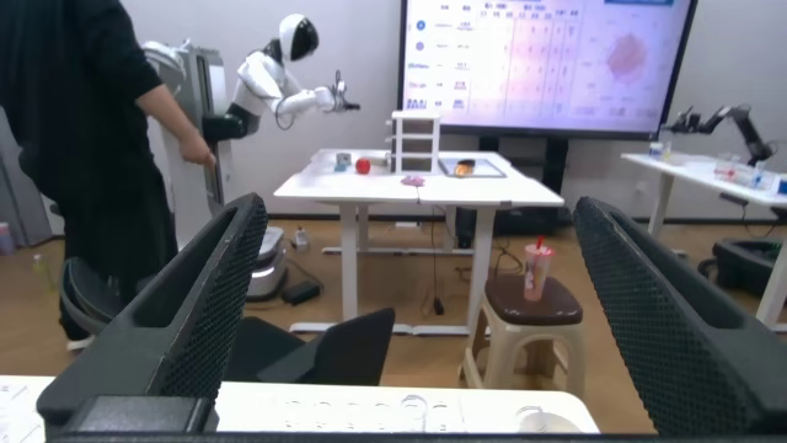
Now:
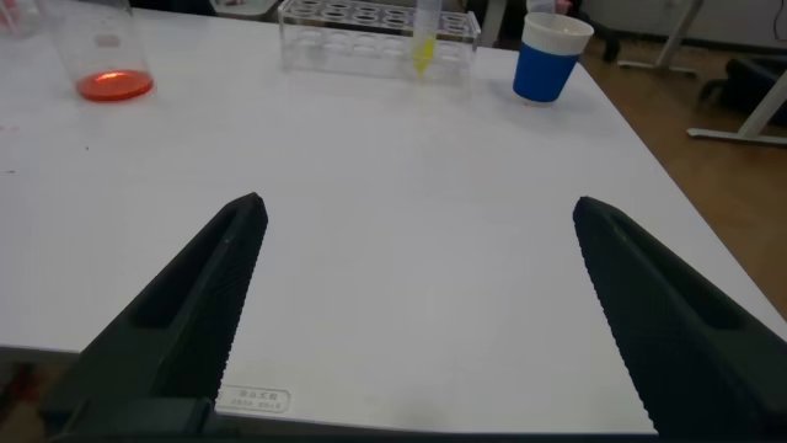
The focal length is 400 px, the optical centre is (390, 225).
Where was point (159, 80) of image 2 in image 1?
out of view
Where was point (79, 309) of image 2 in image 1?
out of view
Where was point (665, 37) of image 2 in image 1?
[646, 219]
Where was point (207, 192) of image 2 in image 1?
out of view
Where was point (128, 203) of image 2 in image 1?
out of view
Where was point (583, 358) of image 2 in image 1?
out of view
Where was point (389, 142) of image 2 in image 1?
out of view
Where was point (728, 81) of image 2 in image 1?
[719, 262]
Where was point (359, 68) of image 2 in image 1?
out of view
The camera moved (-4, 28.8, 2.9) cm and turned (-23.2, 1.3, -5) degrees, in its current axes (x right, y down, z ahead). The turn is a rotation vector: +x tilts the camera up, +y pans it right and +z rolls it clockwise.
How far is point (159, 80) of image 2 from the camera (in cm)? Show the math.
Match in image 1: out of view, so can't triangulate
Depth by eye ≈ 45.9 cm
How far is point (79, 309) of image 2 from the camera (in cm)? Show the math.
Match in image 1: out of view, so can't triangulate
Depth by eye ≈ 24.0 cm
